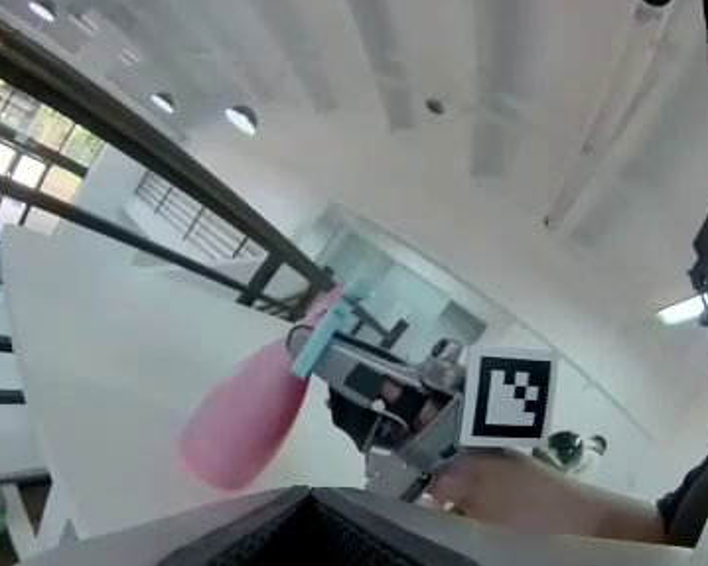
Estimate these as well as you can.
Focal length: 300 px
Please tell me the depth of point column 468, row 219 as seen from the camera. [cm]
432.4 cm
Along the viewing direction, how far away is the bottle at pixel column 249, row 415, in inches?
8.9 in
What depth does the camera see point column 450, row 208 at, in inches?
174.4 in
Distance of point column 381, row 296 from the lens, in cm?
631.6 cm
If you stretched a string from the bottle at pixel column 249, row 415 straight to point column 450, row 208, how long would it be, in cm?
462.9 cm
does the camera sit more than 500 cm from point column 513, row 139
no
